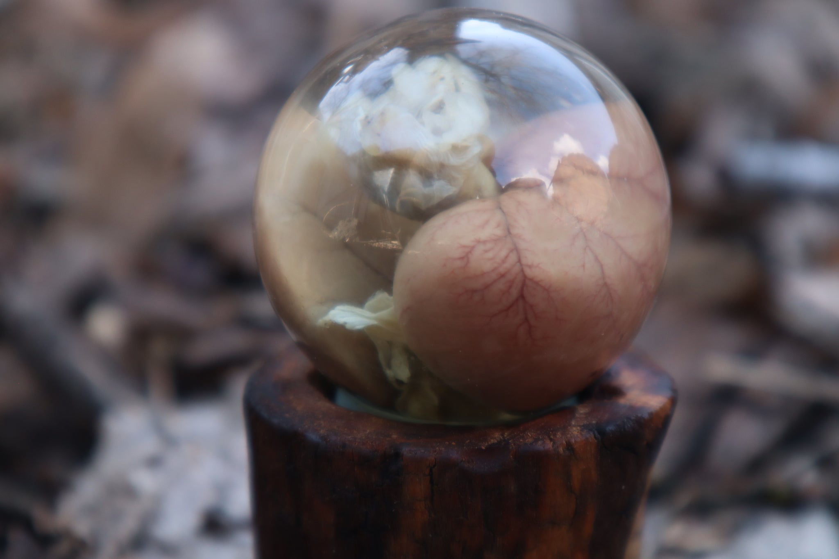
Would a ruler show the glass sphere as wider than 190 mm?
No

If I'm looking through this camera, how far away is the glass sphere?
227 mm

